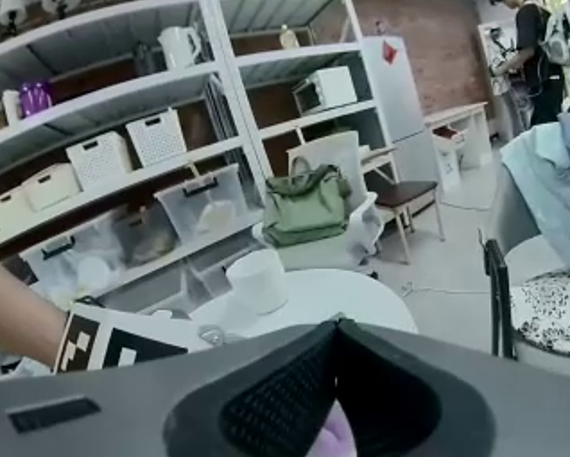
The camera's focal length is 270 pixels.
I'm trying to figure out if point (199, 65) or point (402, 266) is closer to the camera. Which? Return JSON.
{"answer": "point (199, 65)"}

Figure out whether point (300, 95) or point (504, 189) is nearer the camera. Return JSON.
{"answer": "point (504, 189)"}

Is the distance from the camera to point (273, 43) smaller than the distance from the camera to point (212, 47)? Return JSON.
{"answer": false}

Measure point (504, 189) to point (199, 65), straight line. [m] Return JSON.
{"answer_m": 1.44}

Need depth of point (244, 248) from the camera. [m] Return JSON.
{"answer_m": 1.51}

